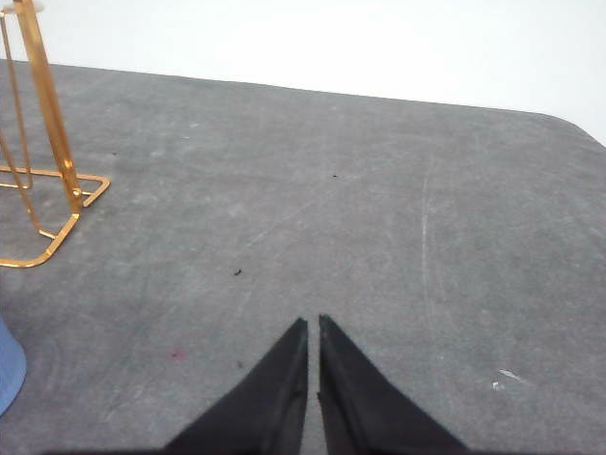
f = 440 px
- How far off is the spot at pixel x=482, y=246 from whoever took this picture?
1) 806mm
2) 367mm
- 2
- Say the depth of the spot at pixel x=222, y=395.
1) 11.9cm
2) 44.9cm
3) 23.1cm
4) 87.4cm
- 3
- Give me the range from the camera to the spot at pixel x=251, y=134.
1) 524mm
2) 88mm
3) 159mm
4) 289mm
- 1
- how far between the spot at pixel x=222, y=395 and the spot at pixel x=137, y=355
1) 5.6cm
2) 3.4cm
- 1
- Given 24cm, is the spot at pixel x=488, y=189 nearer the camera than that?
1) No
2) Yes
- 1
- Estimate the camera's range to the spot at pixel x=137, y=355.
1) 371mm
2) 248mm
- 2
